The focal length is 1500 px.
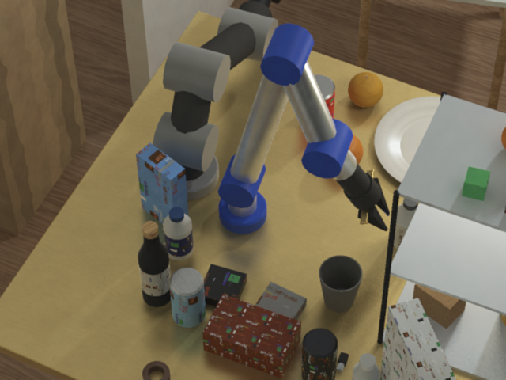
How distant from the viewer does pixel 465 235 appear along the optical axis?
2.80 m

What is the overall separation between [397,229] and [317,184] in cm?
23.3

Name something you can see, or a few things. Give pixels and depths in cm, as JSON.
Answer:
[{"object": "bottle", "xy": [154, 267], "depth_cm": 289.1}]

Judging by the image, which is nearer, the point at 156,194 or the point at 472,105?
the point at 472,105

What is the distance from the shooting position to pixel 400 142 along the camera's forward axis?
3.24m

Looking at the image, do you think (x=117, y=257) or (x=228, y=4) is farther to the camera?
(x=228, y=4)

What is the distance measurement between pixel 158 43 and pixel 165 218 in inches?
46.31

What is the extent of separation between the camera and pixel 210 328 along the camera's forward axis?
113.84 inches

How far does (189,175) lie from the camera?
3.13 meters

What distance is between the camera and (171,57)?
3.01 m

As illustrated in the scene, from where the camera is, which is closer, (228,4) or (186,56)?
(186,56)

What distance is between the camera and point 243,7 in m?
3.29

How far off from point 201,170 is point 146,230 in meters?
0.29

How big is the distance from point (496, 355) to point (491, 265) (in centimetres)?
24.7

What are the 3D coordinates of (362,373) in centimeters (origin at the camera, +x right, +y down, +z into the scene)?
(20.2, 33.8, 277.4)

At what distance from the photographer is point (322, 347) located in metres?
2.80

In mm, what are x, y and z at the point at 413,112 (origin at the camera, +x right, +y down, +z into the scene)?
(350, -168, 3285)

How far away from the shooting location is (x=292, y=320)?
2902 millimetres
